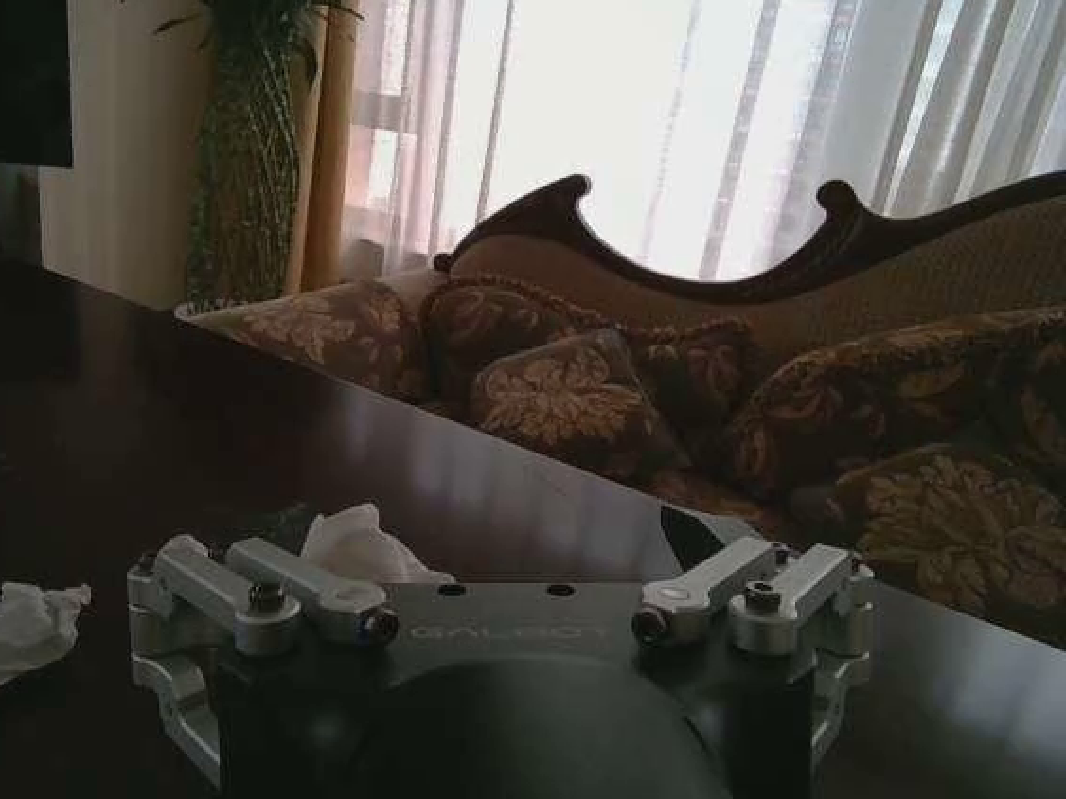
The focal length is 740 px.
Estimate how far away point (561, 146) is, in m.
2.251
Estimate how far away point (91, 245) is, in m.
2.527
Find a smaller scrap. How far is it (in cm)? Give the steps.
Pixel: (16, 631)
Opposite edges: (0, 591), (38, 670)
Apparent size = sqrt((38 - 0)**2 + (670 - 591)**2) = 88 px
Real size ~ 3.2 cm
Distance = focal length * real size / apparent size = 740 * 3.2 / 88 = 26.9 cm
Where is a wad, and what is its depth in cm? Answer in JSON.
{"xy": [356, 544], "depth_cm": 28.6}
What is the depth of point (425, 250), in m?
2.600
